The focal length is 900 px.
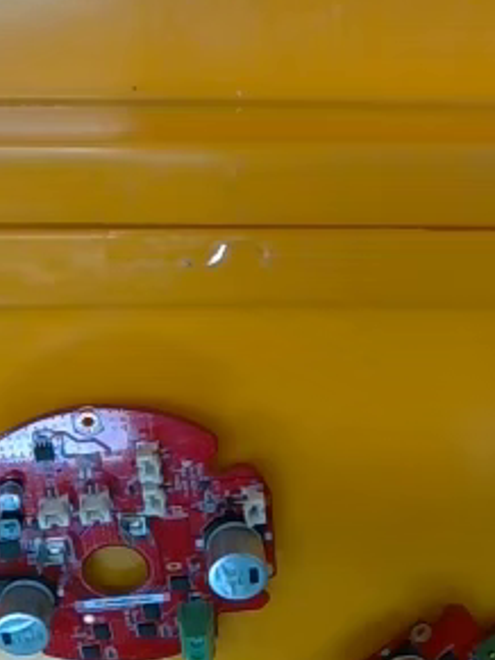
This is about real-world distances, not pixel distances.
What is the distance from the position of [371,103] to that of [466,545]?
0.422ft

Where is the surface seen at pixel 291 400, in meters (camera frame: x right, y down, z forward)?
(0.012, 0.020, 0.246)

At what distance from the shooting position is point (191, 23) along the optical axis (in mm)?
221

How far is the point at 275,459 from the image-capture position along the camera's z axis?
251 millimetres

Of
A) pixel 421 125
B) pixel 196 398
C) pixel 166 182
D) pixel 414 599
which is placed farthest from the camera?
pixel 414 599

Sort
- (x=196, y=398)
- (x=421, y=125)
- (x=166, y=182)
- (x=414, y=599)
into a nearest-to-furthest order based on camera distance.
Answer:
(x=166, y=182) → (x=421, y=125) → (x=196, y=398) → (x=414, y=599)

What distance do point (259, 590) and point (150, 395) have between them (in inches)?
2.38

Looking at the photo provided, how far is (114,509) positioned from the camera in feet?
0.781

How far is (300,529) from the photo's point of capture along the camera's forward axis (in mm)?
257

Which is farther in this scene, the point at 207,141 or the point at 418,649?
the point at 418,649

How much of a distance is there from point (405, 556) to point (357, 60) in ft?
0.455

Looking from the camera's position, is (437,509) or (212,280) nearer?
(212,280)

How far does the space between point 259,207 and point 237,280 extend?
0.014 m

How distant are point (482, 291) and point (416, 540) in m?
0.109

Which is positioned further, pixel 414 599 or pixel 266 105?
pixel 414 599

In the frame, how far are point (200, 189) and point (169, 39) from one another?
0.071 meters

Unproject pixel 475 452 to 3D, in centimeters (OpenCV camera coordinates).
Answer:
(6.4, 3.5, 25.5)

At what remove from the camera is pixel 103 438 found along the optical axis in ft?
0.759

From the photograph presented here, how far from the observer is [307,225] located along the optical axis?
0.560 feet

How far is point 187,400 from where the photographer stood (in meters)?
0.244

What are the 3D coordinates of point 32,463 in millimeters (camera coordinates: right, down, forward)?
(-57, 36, 232)

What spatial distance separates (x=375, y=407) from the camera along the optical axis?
249mm

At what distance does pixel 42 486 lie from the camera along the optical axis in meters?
0.234
